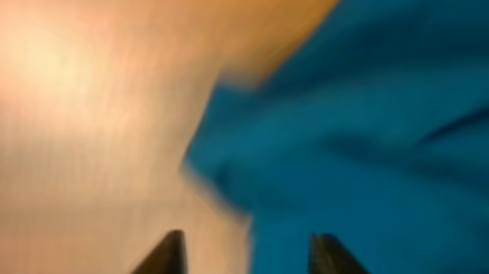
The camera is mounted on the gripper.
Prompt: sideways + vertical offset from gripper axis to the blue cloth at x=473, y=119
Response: Shift 0.098 meters to the right and 0.025 meters down.

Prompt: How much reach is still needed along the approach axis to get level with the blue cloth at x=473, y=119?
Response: 0.107 meters along the approach axis.

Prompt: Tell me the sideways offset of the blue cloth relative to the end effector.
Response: Probably 0.098 meters to the right.

